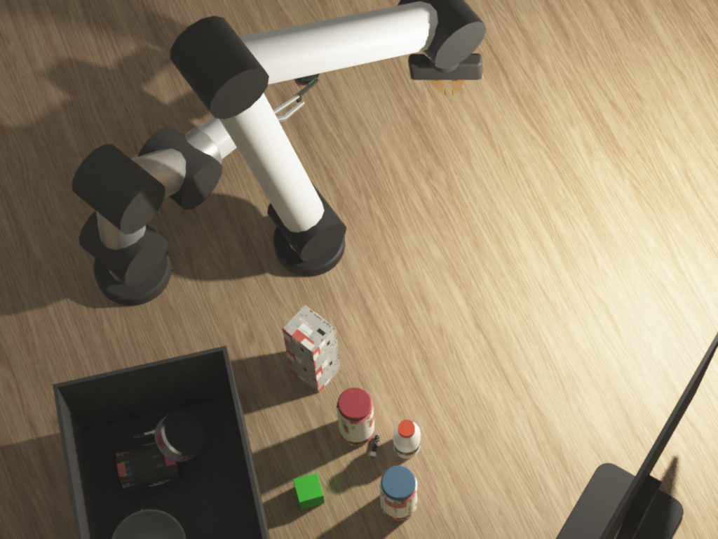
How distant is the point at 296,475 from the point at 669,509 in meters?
0.660

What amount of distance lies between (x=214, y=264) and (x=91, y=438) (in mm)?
406

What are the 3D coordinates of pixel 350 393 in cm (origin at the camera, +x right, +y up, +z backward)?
(-1.5, -21.4, -269.6)

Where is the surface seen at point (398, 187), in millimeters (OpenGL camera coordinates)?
(77, 159, -3027)

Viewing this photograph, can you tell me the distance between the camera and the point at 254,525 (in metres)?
2.743

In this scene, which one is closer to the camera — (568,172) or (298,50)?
(298,50)

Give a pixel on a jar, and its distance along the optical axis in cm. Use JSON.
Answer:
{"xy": [398, 493], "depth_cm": 263.3}

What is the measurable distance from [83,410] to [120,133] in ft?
2.050

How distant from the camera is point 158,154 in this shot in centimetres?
281.1

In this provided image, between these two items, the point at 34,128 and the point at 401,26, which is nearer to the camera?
the point at 401,26

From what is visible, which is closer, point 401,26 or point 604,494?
point 401,26

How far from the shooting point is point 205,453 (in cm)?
280.2

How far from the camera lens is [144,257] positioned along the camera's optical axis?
2816 millimetres

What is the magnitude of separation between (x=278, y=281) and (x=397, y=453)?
0.413 m

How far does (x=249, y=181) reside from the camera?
9.980 ft

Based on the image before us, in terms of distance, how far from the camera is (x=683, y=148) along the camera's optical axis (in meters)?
3.046

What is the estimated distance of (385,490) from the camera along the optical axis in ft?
8.647

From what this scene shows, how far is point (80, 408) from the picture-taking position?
2.735 meters
